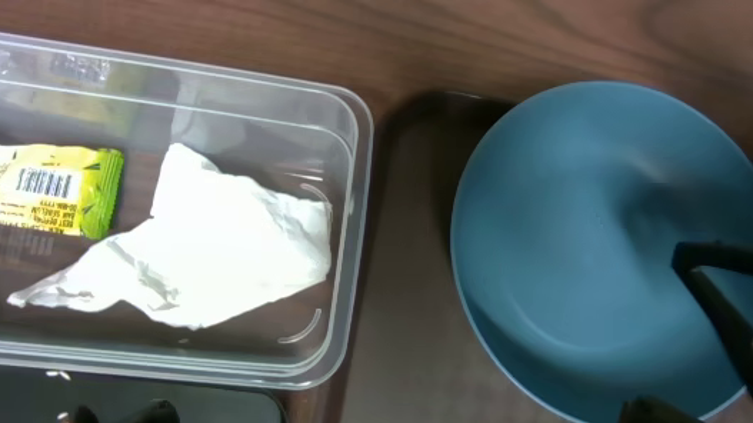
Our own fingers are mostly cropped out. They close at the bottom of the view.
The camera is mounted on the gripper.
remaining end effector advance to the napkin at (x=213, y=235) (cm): 17.3
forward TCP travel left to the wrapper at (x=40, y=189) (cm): 17.4
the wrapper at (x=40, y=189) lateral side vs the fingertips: left
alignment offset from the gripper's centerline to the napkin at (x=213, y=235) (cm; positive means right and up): [-10.7, -3.3]
